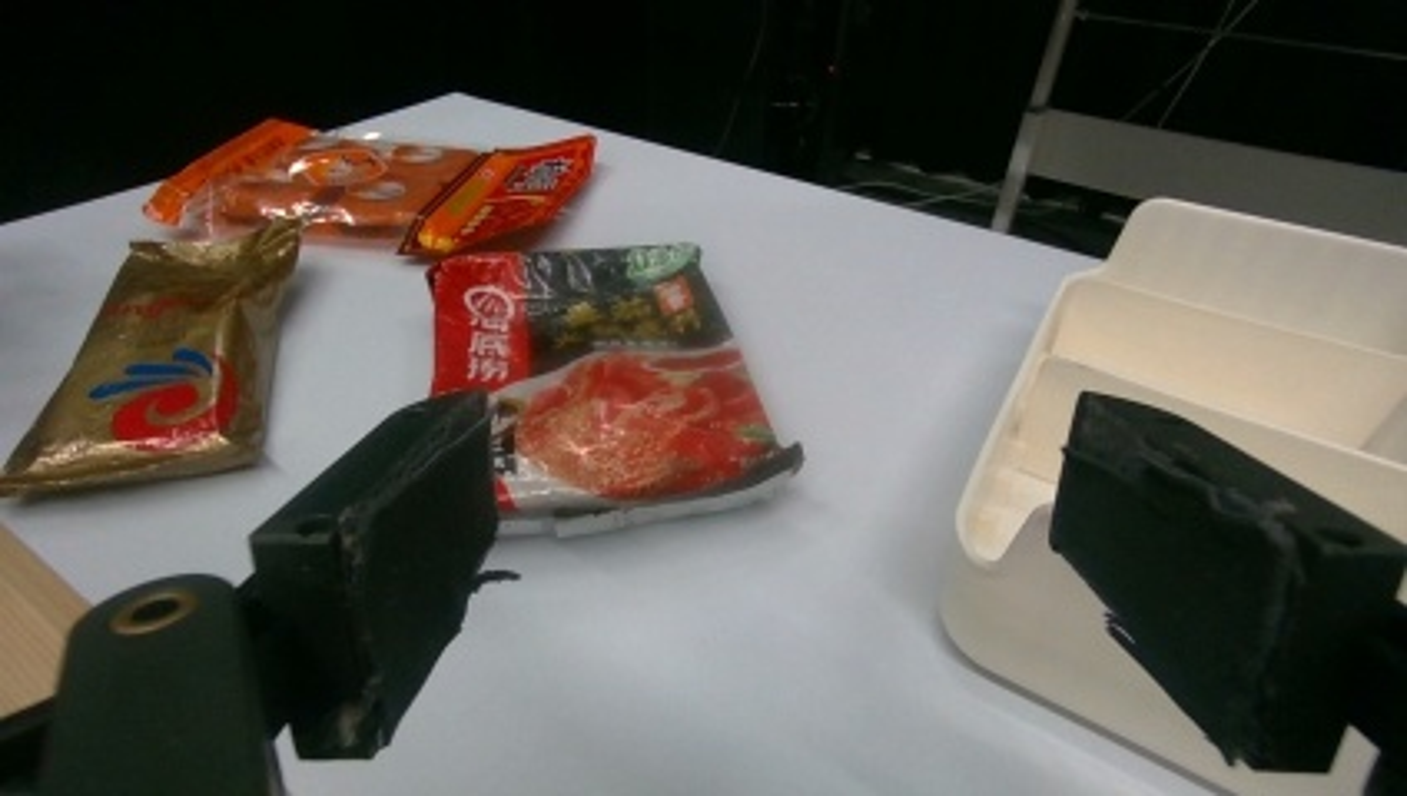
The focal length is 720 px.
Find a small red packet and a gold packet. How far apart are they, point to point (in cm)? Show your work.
Small red packet: at (506, 187), depth ≈ 52.2 cm
Gold packet: at (157, 353), depth ≈ 31.6 cm
Gap in the image plane ≈ 16.5 cm
Depth gap = 52.2 - 31.6 = 20.6 cm
Total distance = √(gap in the image plane² + depth gap²) = √(16.5² + 20.6²) = 26.4 cm
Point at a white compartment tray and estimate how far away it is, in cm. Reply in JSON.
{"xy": [1232, 379], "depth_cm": 31.3}
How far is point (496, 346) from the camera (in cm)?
33.9
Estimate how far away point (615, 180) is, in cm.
55.9
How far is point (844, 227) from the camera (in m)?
0.509
